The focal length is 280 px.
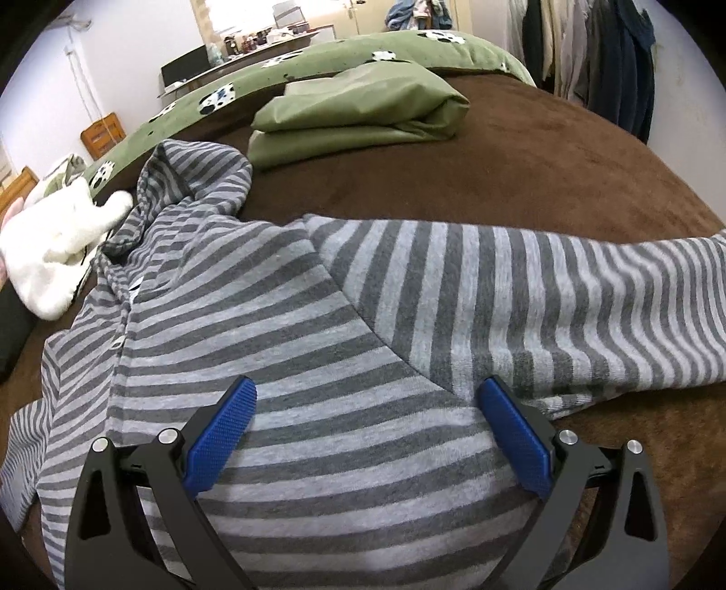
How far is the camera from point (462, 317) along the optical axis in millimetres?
117

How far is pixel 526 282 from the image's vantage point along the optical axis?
0.118 meters

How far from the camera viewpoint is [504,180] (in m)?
0.213

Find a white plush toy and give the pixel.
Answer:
(59,245)

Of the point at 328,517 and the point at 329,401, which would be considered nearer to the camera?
the point at 328,517

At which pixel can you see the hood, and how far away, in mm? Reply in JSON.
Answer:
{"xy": [200, 173], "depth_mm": 281}

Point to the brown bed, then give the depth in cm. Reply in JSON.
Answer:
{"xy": [522, 154], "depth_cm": 24.0}

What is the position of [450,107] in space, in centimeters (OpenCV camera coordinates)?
(9.6, -21.8, 25.0)

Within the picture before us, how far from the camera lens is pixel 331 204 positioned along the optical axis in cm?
22.9

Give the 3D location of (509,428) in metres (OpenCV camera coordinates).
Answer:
(0.050, 0.044, 0.079)

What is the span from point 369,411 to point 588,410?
0.340ft

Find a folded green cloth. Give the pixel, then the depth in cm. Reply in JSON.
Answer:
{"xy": [359, 118], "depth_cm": 26.7}

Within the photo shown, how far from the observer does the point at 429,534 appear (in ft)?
0.228

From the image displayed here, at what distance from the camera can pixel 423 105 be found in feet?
0.833

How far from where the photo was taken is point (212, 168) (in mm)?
280

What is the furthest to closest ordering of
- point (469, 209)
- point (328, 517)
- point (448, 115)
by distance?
point (448, 115) → point (469, 209) → point (328, 517)

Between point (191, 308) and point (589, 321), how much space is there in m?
0.233

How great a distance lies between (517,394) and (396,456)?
0.184 ft

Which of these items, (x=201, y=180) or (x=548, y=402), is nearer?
(x=548, y=402)

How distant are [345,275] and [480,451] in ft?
0.328

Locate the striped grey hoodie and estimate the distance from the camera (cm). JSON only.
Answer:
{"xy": [272, 327], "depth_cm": 13.3}

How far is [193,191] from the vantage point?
0.943 ft
